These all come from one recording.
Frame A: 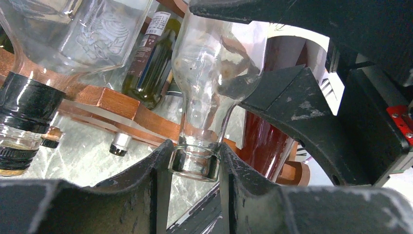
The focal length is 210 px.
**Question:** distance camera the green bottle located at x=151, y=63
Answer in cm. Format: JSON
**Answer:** {"estimate_cm": 35.4}

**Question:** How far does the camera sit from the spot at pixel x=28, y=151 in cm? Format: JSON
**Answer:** {"estimate_cm": 12.3}

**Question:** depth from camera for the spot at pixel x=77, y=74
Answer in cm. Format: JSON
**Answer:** {"estimate_cm": 13.9}

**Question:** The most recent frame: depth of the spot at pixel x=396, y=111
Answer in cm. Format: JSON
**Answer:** {"estimate_cm": 9.2}

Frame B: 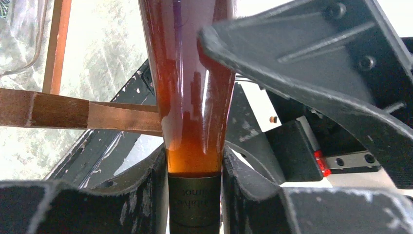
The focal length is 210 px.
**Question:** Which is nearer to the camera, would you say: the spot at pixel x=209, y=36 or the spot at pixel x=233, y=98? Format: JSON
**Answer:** {"estimate": "spot at pixel x=209, y=36"}

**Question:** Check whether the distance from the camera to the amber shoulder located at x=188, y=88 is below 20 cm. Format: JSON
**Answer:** {"estimate": true}

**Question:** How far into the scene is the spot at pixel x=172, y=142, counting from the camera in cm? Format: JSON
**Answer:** {"estimate_cm": 10.9}

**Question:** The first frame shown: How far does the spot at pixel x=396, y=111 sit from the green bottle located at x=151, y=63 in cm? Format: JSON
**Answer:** {"estimate_cm": 32.8}

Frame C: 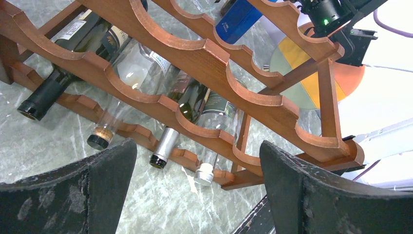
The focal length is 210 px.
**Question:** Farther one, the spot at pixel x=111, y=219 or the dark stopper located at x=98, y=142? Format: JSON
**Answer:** {"estimate": "dark stopper located at x=98, y=142"}

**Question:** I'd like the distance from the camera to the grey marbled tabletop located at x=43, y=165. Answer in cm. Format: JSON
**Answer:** {"estimate_cm": 29.8}

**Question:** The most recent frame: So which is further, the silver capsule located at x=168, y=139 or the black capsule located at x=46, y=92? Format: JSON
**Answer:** {"estimate": "silver capsule"}

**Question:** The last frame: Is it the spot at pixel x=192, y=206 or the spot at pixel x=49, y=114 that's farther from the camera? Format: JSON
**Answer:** {"estimate": "spot at pixel x=192, y=206"}

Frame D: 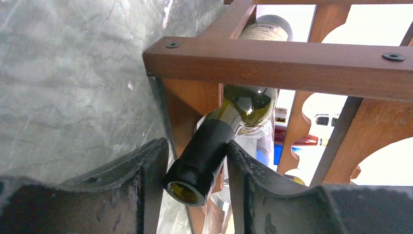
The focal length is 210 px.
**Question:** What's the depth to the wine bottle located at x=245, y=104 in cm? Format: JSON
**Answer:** {"estimate_cm": 16.6}

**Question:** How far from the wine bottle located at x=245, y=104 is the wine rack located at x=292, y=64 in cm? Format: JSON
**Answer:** {"estimate_cm": 7.5}

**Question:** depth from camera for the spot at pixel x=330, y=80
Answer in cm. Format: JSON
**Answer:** {"estimate_cm": 9.1}

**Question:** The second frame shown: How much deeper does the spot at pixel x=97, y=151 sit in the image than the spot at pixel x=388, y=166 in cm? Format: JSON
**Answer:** {"estimate_cm": 30.7}

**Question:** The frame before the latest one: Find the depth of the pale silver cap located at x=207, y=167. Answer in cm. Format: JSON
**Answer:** {"estimate_cm": 37.5}

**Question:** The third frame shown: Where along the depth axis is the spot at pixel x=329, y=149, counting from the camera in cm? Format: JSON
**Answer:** {"estimate_cm": 24.7}

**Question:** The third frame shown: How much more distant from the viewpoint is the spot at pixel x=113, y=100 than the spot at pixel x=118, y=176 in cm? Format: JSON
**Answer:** {"estimate_cm": 21.4}

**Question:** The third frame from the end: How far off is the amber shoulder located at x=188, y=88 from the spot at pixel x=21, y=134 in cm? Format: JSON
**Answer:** {"estimate_cm": 32.2}

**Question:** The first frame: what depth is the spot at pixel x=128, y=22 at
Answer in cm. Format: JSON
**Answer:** {"estimate_cm": 14.5}

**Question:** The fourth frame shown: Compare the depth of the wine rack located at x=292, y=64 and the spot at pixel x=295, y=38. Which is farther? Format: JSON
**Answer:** {"estimate": "spot at pixel x=295, y=38"}

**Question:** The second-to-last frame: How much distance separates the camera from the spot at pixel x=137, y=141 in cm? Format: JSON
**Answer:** {"estimate_cm": 37.1}

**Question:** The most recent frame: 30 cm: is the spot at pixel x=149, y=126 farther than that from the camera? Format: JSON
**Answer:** {"estimate": false}

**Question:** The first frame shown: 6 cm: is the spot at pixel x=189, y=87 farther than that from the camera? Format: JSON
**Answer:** {"estimate": true}

